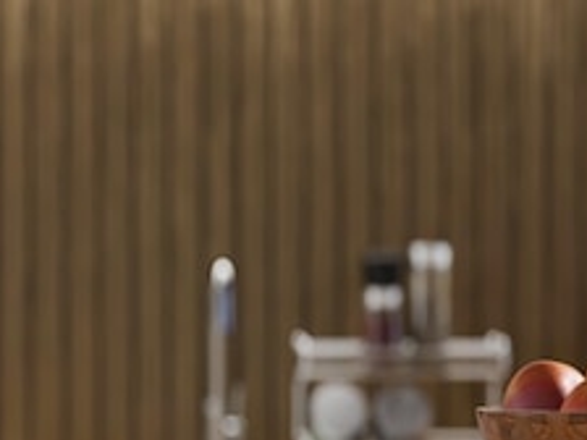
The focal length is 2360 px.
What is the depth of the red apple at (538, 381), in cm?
201.0
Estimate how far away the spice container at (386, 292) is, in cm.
427.3
